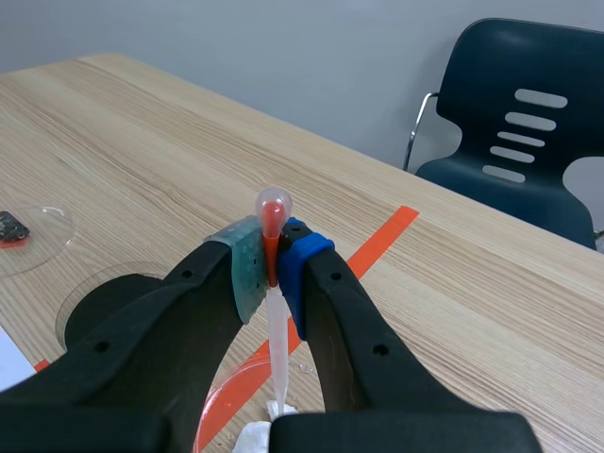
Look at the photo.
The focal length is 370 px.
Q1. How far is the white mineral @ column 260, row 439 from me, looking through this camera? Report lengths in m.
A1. ~0.202m

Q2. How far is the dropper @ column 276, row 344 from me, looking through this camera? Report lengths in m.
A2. ~0.144m

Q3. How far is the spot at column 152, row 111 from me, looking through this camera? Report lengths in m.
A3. ~0.527m

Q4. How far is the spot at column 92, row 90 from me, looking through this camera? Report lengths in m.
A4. ~0.571m

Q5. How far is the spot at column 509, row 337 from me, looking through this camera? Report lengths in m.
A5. ~0.278m

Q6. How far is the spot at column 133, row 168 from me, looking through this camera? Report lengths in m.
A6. ~0.416m

